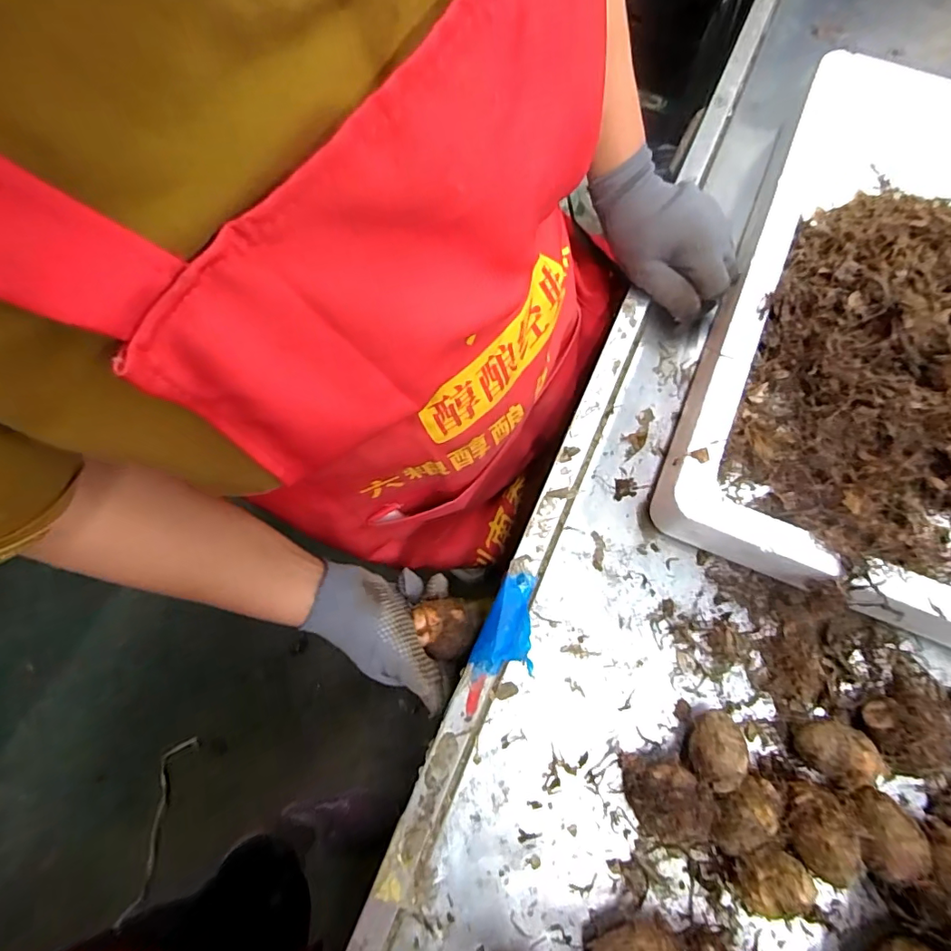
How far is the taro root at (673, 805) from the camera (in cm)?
32.5
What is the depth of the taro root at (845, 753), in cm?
33.4
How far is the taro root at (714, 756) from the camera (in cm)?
33.7
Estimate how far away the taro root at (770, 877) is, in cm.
31.8
